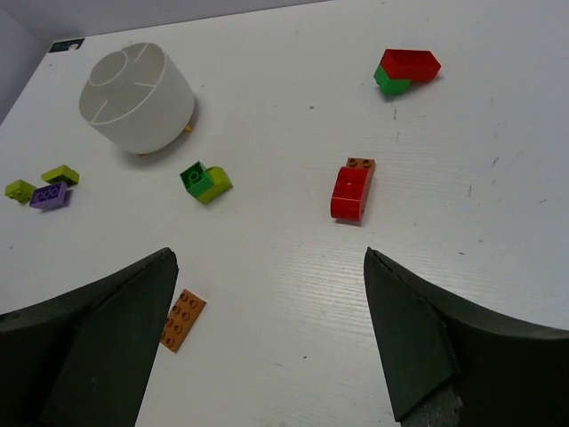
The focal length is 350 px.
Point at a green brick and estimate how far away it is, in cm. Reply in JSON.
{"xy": [196, 181], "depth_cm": 43.8}
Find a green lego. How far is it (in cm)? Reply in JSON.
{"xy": [392, 86], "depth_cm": 42.2}
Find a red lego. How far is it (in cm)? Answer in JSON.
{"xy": [415, 66], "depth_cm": 40.5}
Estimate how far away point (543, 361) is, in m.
0.05
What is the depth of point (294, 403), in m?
0.33
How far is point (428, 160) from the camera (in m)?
0.39
